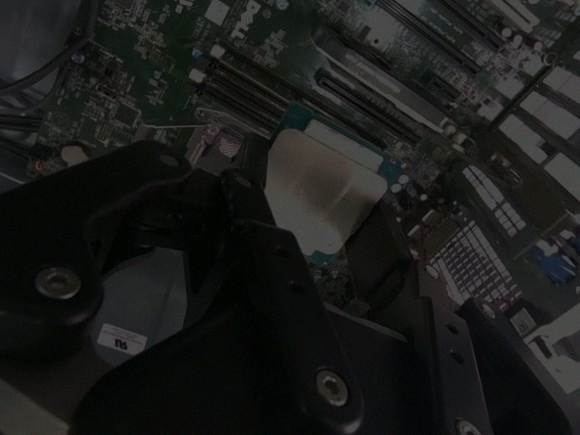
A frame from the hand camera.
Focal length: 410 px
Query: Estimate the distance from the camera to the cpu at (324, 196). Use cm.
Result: approx. 14.3 centimeters
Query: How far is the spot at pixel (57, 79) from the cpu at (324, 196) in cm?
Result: approx. 23.3 centimeters
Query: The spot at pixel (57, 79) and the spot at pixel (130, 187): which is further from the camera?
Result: the spot at pixel (57, 79)
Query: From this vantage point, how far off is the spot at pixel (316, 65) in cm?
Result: approx. 28.0 centimeters
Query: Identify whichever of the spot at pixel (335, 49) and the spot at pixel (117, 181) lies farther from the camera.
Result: the spot at pixel (335, 49)
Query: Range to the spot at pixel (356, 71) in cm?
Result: approx. 21.4 centimeters
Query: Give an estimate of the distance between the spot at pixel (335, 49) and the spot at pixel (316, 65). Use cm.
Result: approx. 7.3 centimeters
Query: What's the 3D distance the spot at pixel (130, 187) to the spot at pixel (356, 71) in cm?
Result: approx. 16.1 centimeters
